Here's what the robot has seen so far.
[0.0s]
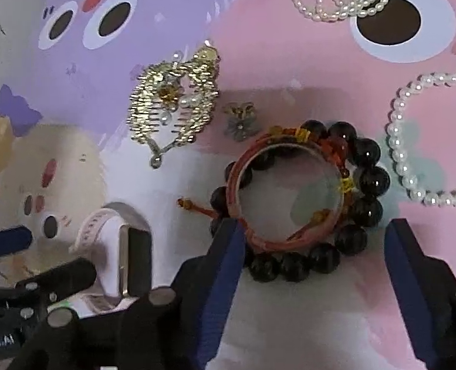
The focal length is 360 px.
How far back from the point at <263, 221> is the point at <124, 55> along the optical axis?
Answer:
I'd say 8.8 centimetres.
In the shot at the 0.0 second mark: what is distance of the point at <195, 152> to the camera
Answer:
Somewhere near 22.1 centimetres.
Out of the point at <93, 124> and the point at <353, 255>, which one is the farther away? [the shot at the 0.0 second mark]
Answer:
That's the point at <93, 124>.
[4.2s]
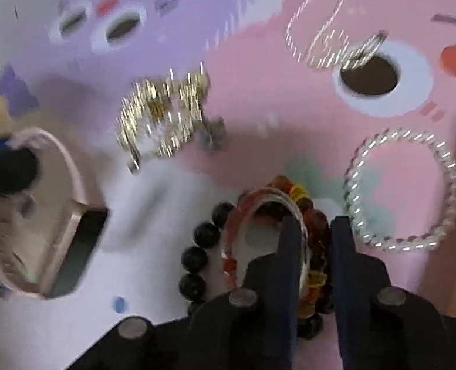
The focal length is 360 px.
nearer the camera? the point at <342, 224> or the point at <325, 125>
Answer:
The point at <342, 224> is nearer the lens.
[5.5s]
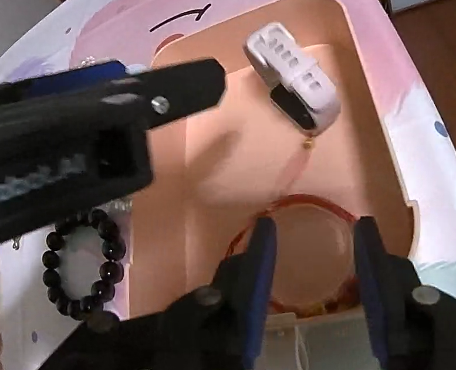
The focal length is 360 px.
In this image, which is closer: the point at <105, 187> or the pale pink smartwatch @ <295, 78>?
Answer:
The point at <105, 187>, I think.
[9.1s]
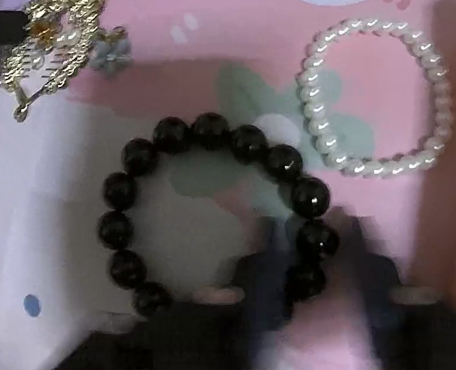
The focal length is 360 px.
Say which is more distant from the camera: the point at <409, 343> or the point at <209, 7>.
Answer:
The point at <209, 7> is further away.
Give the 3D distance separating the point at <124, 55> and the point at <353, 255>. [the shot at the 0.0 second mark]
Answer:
Roughly 23.4 centimetres in a straight line.
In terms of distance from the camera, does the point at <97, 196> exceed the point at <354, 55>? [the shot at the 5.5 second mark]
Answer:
no
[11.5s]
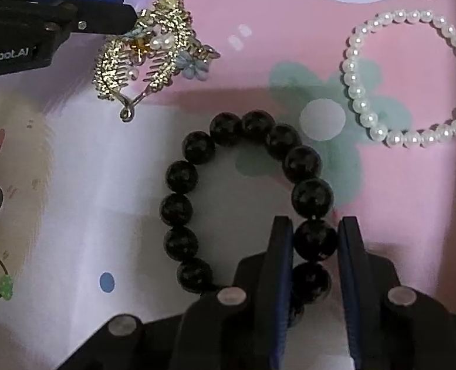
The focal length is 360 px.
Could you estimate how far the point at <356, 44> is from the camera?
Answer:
15.5 centimetres from the camera.
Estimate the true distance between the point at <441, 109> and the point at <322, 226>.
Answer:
roughly 7.9 centimetres
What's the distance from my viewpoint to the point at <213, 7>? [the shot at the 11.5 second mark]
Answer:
Depth: 19.8 centimetres.
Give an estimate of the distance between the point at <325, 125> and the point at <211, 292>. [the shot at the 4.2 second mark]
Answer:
They're about 12.1 centimetres apart.
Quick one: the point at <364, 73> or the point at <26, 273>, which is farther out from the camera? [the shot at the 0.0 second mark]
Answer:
The point at <26, 273> is more distant.
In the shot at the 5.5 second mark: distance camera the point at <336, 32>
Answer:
Roughly 19.5 centimetres.
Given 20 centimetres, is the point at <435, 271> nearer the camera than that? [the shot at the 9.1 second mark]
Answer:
yes
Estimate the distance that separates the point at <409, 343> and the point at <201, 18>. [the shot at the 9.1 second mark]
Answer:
It comes to 15.7 centimetres.
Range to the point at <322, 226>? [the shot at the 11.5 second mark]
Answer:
It's about 11.9 centimetres away.
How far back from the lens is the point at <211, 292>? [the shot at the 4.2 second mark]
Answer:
Its depth is about 19.5 centimetres.
